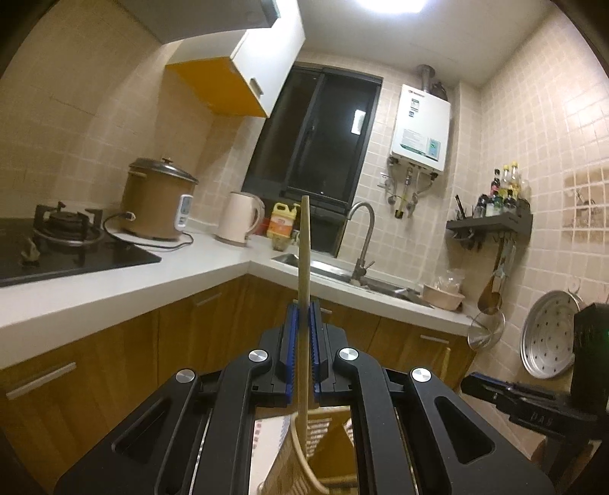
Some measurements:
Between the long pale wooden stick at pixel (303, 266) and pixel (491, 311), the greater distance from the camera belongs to pixel (491, 311).
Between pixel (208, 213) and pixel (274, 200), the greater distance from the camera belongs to pixel (274, 200).
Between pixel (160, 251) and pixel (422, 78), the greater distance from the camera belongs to pixel (422, 78).
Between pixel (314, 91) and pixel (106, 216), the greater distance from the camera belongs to pixel (314, 91).
